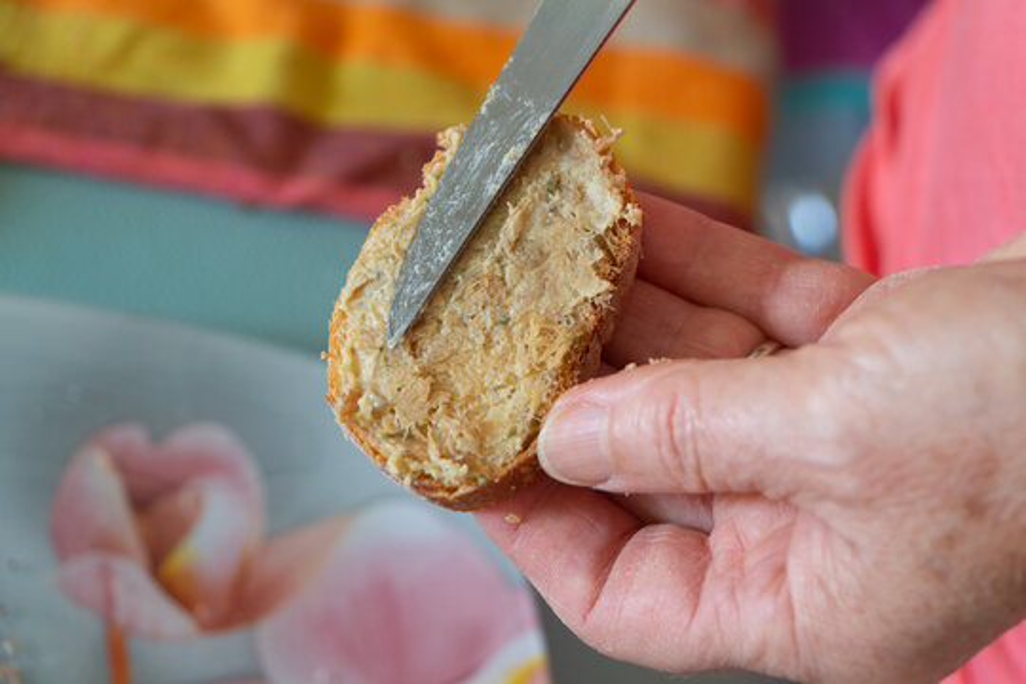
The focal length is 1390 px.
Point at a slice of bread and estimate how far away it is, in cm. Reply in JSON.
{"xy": [487, 322], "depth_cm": 27.0}
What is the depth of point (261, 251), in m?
0.39
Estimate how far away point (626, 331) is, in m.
0.29
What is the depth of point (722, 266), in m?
0.30
